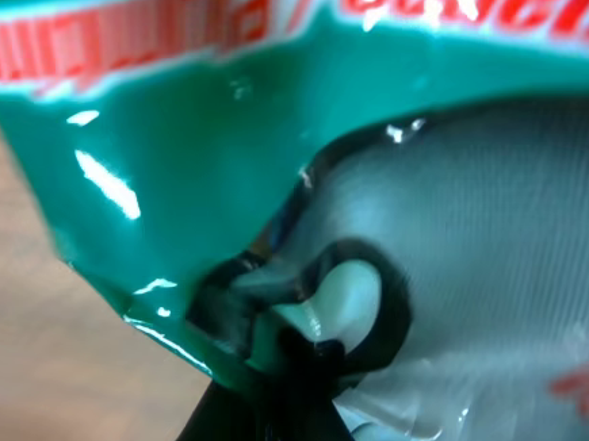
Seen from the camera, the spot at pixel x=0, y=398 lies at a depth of 0.144 m.
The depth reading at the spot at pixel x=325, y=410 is 0.069 m.
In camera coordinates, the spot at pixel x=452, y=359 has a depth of 0.083 m.
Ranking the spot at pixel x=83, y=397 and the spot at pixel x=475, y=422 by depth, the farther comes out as the spot at pixel x=83, y=397.
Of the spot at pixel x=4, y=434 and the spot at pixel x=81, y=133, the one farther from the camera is the spot at pixel x=4, y=434.
